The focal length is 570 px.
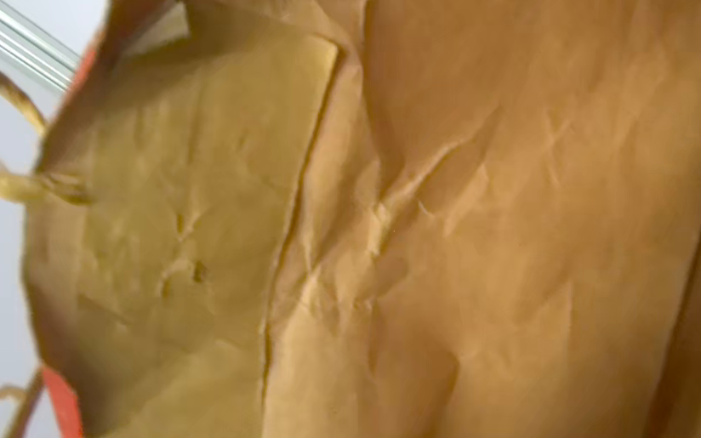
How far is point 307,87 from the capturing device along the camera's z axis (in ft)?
0.323

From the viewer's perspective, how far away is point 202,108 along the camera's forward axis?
0.102m

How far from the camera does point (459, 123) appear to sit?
10.0 cm

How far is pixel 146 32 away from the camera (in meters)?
0.102

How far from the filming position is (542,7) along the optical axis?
0.326 ft

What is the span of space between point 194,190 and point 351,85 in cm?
3.1

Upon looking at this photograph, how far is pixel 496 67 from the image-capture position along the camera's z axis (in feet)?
0.329

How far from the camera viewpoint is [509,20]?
9.9cm

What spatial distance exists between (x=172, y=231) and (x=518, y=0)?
0.069 metres

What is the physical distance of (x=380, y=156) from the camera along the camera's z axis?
0.322 ft

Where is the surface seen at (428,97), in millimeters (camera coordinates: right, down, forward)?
(14, -19, 99)

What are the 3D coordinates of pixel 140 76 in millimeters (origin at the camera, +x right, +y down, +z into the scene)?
(-32, -21, 104)

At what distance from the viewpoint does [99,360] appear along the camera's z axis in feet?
0.348

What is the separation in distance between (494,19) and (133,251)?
7.1 centimetres

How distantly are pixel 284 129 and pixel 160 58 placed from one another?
22 mm

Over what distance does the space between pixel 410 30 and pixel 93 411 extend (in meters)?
0.080

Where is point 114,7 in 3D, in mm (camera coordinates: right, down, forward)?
(-34, -29, 99)
